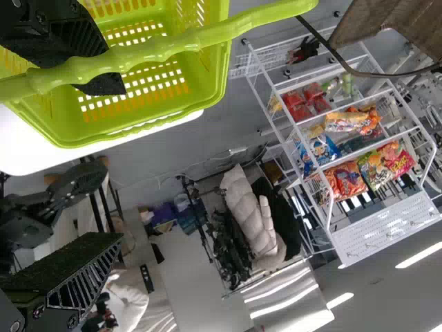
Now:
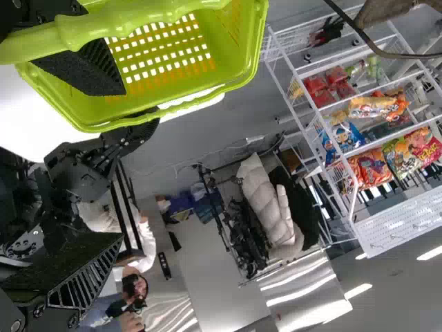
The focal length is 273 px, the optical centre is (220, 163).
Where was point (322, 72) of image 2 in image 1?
[300, 88]
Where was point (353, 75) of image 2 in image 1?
[329, 91]
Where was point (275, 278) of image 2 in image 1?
[259, 289]
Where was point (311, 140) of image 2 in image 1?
[290, 153]
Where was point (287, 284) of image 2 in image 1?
[271, 296]
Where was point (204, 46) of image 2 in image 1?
[178, 71]
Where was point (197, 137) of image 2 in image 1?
[181, 149]
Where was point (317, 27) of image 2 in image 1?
[295, 45]
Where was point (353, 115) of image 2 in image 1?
[330, 129]
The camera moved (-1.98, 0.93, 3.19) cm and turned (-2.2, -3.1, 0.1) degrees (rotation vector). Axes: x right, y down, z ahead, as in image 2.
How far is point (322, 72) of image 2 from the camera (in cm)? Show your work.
Same point in image 1: (300, 88)
Lens distortion: small
Corrected for the turn = (300, 88) rotated by (2.2, 3.1, -0.1) degrees = (317, 75)
Parallax in x = 317 − 322 = -5 px, too small to triangulate
Depth ≈ 167.6 cm
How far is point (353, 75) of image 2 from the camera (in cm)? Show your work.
Same point in image 1: (329, 91)
Lens distortion: small
Corrected for the turn = (329, 91) rotated by (2.2, 3.1, -0.1) degrees = (348, 78)
Parallax in x = 348 − 353 = -5 px, too small to triangulate
Depth ≈ 169.6 cm
